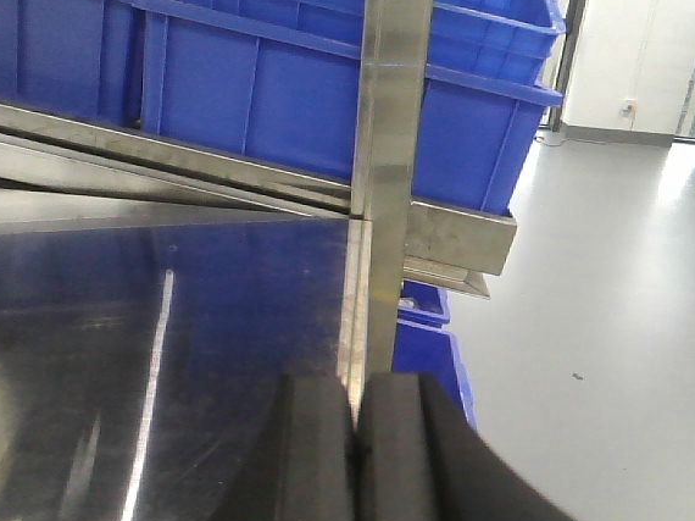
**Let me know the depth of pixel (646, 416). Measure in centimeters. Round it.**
Roughly 189 centimeters.

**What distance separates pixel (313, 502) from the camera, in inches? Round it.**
I'd say 3 inches.

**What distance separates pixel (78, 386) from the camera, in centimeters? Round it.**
Looks like 35 centimeters.

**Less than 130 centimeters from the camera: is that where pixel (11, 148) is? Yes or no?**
Yes.

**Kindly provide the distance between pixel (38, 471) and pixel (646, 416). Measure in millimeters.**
About 1962 millimeters apart.

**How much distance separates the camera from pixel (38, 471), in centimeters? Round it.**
The depth is 30 centimeters.

